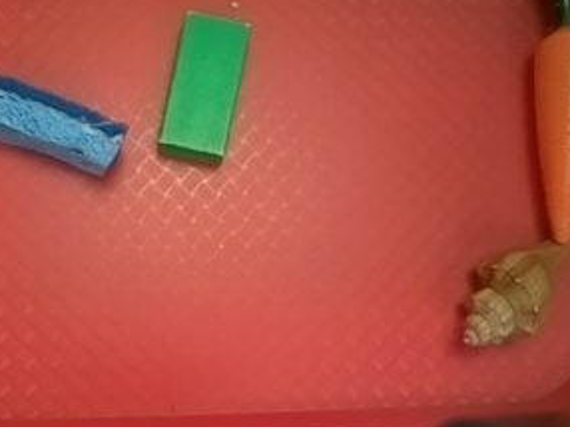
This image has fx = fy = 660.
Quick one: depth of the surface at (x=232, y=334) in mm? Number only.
284

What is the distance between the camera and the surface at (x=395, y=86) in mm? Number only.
317

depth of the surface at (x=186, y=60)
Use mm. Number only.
288

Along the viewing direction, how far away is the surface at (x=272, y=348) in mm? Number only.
286

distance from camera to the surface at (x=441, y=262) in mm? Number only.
307

